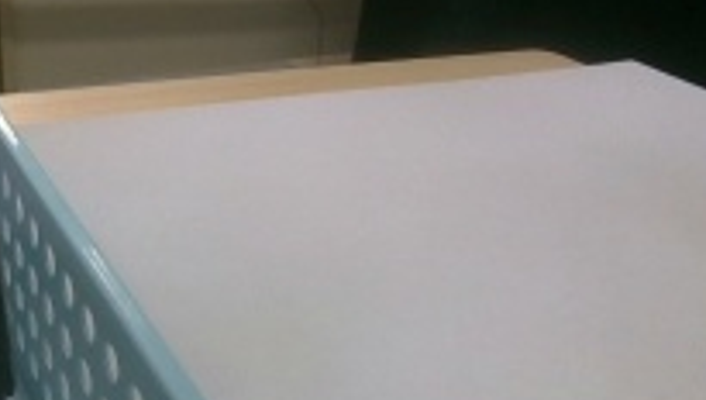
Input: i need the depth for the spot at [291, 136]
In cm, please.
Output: It's 45.6 centimeters away.
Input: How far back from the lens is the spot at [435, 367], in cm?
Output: 29.2 centimeters, roughly.
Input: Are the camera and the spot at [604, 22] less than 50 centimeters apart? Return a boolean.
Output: False
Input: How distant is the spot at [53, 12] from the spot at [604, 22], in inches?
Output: I'd say 40.7 inches.
